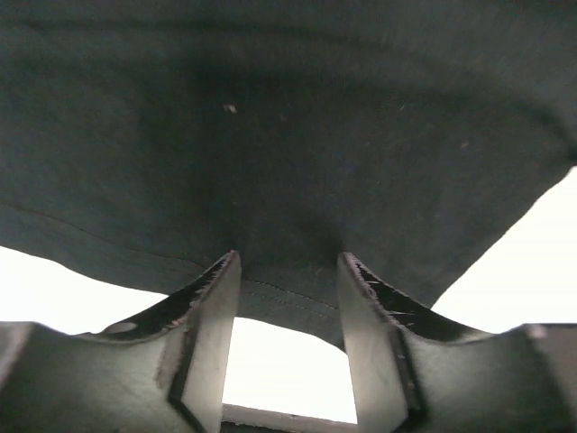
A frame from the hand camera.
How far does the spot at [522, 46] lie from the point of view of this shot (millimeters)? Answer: About 118 millimeters.
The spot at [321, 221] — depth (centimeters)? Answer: I'd estimate 14.9 centimeters.
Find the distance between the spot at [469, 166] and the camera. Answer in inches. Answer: 5.5 inches from the camera.
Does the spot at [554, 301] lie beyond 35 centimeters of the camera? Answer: no
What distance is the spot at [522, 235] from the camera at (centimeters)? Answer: 15.6 centimeters from the camera.
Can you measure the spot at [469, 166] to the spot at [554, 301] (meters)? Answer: Best guess: 0.093 meters.
